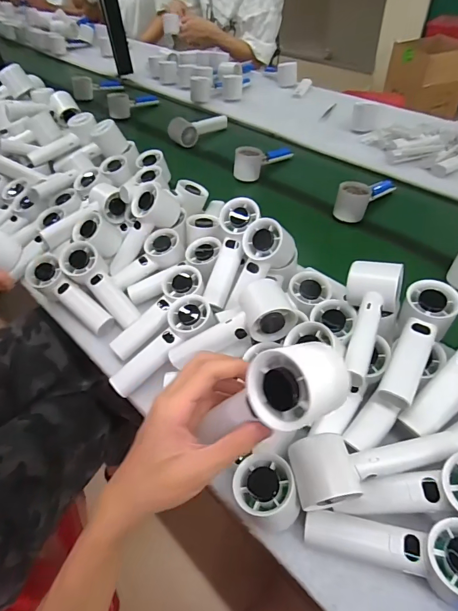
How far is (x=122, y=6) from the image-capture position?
1919mm

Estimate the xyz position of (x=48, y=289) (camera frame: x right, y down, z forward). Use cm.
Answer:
(-27.1, -2.4, 57.2)

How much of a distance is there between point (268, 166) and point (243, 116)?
361mm

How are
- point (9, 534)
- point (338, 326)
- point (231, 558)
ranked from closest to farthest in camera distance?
point (338, 326), point (9, 534), point (231, 558)

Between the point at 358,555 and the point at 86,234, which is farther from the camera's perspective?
the point at 86,234

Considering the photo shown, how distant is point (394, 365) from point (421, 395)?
3.8 centimetres

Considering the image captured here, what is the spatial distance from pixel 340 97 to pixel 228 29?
0.84m

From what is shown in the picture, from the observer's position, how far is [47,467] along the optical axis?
0.60 meters

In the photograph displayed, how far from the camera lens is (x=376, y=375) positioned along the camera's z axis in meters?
0.42

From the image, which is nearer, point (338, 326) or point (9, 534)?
point (338, 326)

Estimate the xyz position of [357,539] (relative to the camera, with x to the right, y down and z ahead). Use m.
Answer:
(0.114, 0.208, 0.340)

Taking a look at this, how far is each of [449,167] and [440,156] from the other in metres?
0.07

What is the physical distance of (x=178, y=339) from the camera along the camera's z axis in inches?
19.17

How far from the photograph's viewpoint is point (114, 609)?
89.8 centimetres

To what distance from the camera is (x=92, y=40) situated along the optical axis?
1.63 meters

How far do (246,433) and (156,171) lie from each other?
1.901 feet

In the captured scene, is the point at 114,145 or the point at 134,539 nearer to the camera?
the point at 114,145

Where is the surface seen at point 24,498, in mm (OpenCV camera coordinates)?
(-298, 282, 557)

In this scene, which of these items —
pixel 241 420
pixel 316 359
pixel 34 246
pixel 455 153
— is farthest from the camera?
pixel 455 153

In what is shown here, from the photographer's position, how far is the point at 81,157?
2.489 feet

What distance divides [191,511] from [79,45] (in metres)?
1.80

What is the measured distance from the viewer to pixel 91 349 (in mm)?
547

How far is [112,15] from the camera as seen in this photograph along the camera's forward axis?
1220mm
